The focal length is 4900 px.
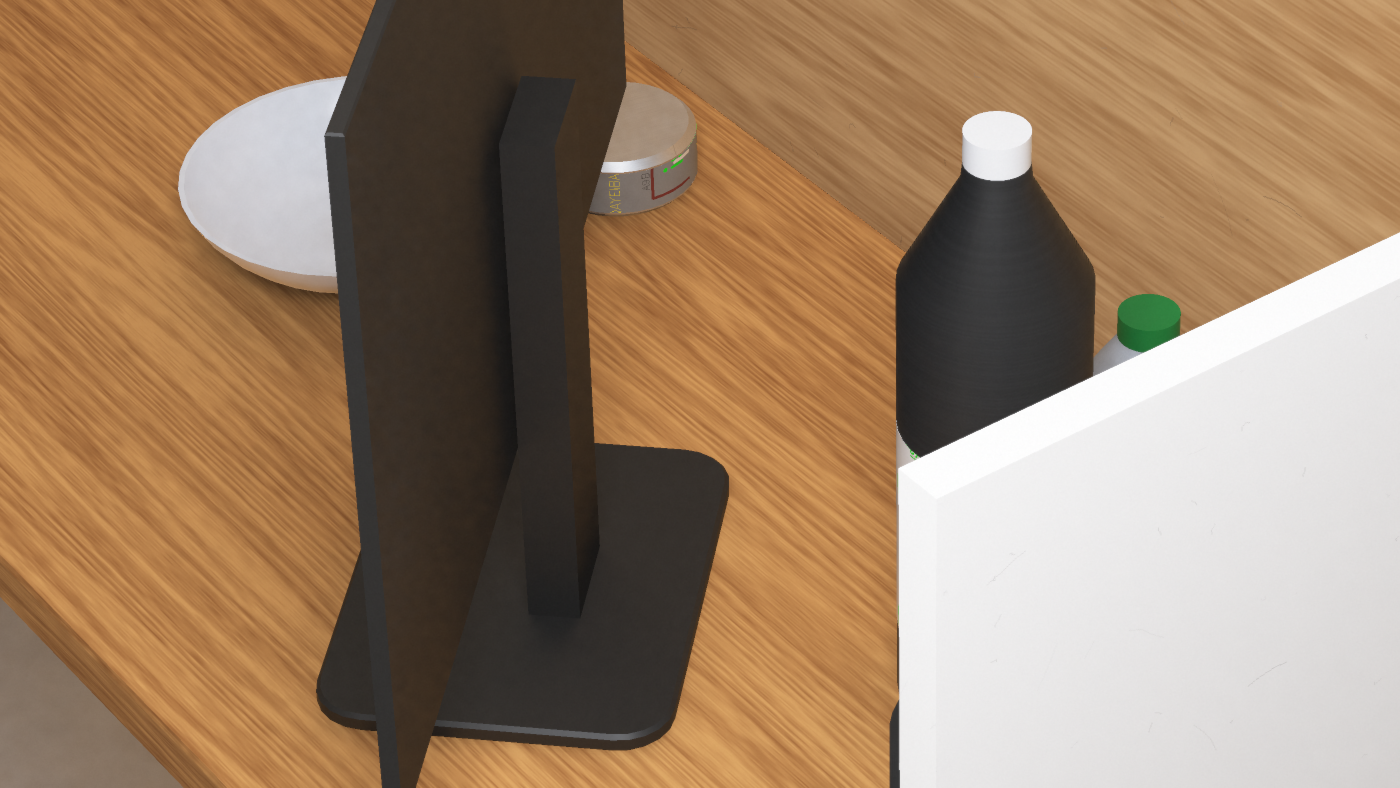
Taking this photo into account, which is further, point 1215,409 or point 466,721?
point 466,721

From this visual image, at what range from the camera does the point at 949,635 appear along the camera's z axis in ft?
5.295

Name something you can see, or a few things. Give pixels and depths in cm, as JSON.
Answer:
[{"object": "monitor", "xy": [488, 384], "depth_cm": 219.2}]

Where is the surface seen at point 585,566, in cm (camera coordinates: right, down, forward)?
(-5.4, 8.2, 233.1)

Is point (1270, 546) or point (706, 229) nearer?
point (1270, 546)

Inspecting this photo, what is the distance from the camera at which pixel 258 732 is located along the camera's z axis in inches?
89.87

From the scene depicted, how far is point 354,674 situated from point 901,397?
30.7 centimetres

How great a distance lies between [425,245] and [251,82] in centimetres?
71.6

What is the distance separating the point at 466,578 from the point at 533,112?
21.0cm

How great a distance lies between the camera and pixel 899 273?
2.157 metres

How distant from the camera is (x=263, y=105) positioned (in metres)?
2.634

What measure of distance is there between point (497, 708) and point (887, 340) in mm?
350

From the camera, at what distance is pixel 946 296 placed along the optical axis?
2127 millimetres

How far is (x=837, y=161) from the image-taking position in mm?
3065

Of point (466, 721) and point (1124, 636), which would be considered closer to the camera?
point (1124, 636)

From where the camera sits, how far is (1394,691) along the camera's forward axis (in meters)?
1.785

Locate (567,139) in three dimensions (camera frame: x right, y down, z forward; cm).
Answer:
(-5.9, -11.4, 219.6)

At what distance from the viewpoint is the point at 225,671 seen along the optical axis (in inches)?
91.28
